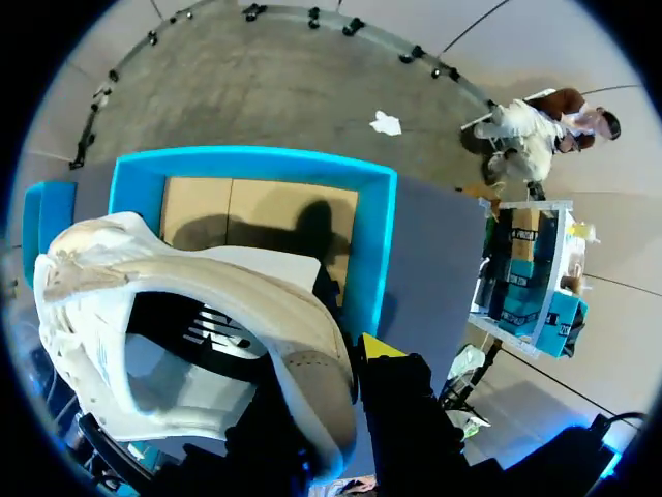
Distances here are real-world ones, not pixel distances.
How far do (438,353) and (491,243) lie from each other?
102.1 centimetres

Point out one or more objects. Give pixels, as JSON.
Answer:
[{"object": "shoe", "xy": [207, 299]}]

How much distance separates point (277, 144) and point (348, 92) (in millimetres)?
538

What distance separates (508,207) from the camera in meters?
1.043

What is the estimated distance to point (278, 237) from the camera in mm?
339

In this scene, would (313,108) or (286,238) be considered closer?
(286,238)

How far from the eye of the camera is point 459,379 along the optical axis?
60.29 inches

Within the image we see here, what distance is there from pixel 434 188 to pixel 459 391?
207.4 cm

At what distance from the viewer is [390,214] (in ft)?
0.760

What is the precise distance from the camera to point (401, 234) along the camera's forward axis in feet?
1.284

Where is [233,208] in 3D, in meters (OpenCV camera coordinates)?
(-0.183, -0.075, 0.315)

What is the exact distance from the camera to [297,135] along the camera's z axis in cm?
102.3

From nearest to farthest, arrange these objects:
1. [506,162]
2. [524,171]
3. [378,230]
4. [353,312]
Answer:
[378,230] → [353,312] → [524,171] → [506,162]

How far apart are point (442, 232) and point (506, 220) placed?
0.987 m

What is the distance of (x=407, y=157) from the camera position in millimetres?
1178

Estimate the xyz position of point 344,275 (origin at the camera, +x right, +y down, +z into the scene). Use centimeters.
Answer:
(-0.1, 3.6, 37.2)

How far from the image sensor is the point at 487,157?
52.23 inches

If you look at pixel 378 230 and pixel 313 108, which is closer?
pixel 378 230
